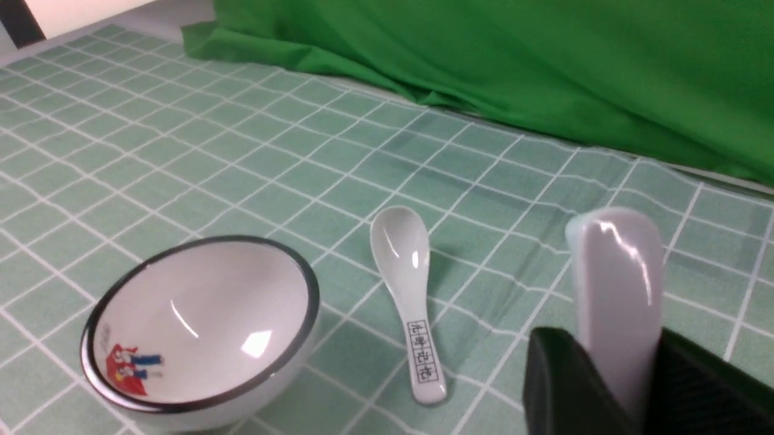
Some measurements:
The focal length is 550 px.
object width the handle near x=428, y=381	1.6 cm
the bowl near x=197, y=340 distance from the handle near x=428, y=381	12.3 cm
